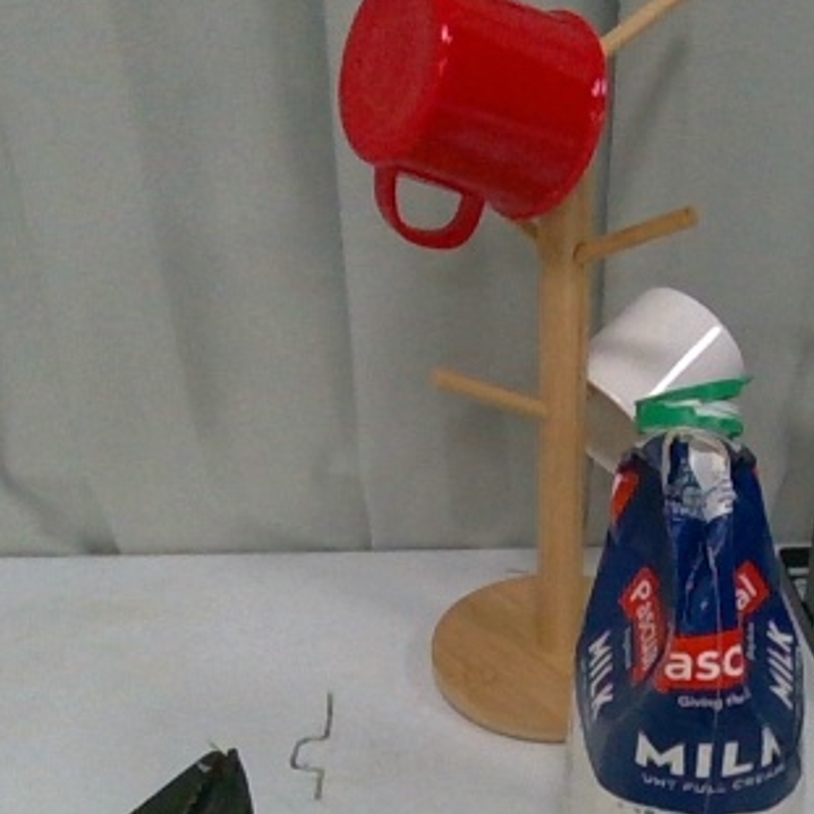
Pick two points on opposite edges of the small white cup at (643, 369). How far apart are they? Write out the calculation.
Physical span ≈ 7.4 cm
Opposite edges: (587, 411), (716, 317)
Apparent span = √((716 − 587)² + (411 − 317)²) = 160 px
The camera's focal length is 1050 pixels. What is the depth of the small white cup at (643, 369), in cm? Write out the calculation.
Depth = focal length × physical span ÷ apparent span = 1050 × 7.4 ÷ 160 = 48.6 cm
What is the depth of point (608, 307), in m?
0.508
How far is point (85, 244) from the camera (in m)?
0.481
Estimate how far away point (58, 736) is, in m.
0.483
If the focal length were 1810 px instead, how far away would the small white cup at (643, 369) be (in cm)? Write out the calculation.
Depth = focal length × physical span ÷ apparent span = 1810 × 7.4 ÷ 160 = 83.7 cm
